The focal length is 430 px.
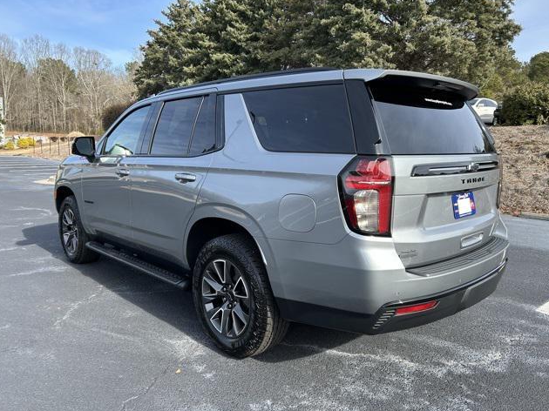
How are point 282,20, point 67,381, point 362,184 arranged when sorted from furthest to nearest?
point 282,20 → point 67,381 → point 362,184

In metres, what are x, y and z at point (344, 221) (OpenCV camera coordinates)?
(0.38, 0.09, 2.36)

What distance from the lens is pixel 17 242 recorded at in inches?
251

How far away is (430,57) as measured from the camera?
64.8ft

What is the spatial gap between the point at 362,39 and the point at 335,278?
1765 cm

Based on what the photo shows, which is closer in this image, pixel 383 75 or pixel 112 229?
pixel 383 75

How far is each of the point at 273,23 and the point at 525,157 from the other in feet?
61.1

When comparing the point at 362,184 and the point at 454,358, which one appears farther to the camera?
the point at 454,358

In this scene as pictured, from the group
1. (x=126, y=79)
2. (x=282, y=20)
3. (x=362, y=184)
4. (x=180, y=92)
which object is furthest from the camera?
(x=126, y=79)

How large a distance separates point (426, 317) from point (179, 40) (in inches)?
1317

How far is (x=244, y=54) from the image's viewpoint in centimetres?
2747

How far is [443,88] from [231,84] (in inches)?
59.7

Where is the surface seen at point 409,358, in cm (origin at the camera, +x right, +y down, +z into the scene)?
(96, 109, 307)

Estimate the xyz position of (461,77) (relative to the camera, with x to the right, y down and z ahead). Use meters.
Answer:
(9.29, -6.34, 21.41)

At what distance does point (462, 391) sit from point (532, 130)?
1443cm

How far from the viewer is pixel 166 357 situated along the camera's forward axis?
10.1 ft

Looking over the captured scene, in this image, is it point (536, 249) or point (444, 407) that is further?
point (536, 249)

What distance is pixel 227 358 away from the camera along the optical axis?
3074 mm

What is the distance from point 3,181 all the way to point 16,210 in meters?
7.33

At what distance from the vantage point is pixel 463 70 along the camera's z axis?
20.1 metres

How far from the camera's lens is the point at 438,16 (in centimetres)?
1960

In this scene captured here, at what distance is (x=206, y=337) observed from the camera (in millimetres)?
3382

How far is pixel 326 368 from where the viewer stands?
2927mm
